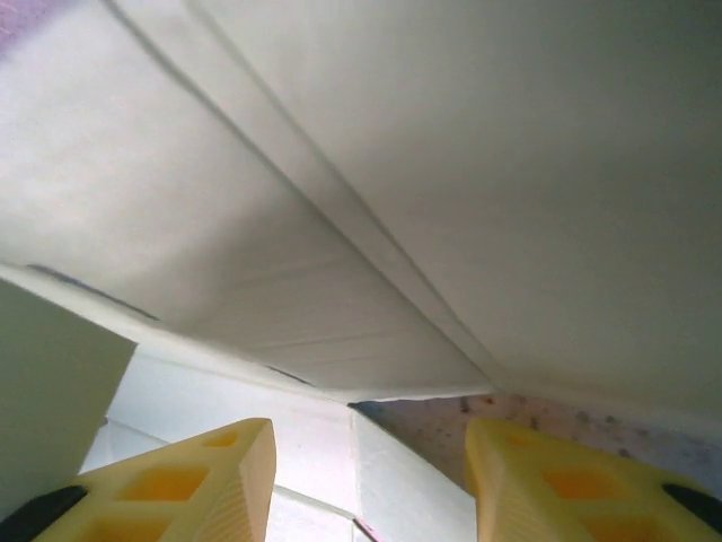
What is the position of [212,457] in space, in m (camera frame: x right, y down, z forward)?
(-0.025, 0.030, 0.072)

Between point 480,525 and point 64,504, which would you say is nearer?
point 64,504

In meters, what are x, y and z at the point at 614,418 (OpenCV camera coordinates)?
(0.049, 0.028, 0.086)

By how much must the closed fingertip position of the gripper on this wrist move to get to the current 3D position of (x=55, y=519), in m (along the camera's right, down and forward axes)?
(-0.041, -0.003, -0.036)

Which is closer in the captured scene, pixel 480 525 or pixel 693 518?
pixel 693 518

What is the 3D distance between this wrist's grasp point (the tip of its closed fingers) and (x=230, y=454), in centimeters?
3.1

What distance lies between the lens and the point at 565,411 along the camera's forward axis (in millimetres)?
91

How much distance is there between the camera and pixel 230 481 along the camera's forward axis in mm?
67

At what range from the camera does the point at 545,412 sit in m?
0.09

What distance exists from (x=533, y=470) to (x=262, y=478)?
4.9cm

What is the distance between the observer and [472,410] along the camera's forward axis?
101mm

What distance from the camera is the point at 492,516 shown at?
0.247 feet

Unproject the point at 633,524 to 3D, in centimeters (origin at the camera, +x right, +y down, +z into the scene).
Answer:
(3.6, 3.3, 5.8)

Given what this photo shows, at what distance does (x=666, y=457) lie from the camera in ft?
0.27

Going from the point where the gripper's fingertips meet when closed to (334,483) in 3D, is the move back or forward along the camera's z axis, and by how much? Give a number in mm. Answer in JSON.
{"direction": "forward", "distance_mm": 40}

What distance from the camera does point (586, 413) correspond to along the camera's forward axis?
89 millimetres

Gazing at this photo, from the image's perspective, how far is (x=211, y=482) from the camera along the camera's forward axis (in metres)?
0.07

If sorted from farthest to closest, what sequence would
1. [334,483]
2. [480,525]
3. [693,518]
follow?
[334,483], [480,525], [693,518]

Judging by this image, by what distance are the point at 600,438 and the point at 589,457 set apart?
0.02m

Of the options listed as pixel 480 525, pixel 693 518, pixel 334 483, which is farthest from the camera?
pixel 334 483

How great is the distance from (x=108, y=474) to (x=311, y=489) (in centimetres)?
8.4

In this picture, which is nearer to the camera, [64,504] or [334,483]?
[64,504]

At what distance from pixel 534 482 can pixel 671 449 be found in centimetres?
3.6

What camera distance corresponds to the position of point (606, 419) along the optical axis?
86 mm

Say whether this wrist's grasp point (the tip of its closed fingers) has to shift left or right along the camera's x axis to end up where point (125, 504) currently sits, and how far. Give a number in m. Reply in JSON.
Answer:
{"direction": "left", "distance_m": 0.034}
